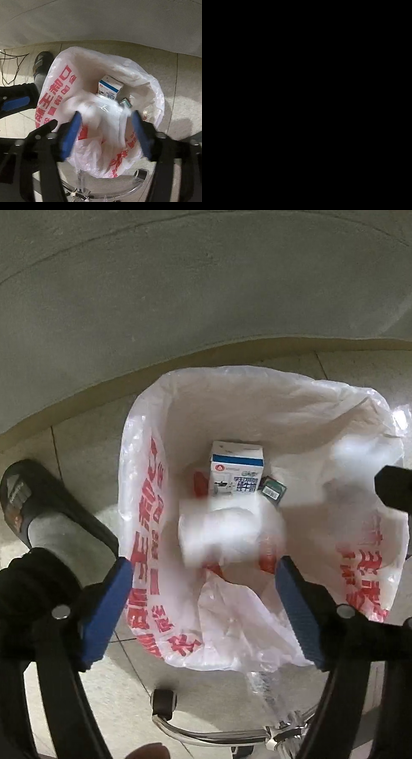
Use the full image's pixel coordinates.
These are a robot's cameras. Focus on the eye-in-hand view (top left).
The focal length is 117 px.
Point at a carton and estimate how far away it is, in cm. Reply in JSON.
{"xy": [110, 88], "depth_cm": 33.1}
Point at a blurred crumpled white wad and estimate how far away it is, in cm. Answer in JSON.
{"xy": [105, 114], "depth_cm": 36.6}
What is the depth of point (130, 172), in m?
0.379
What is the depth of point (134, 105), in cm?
37.4
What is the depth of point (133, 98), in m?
0.371
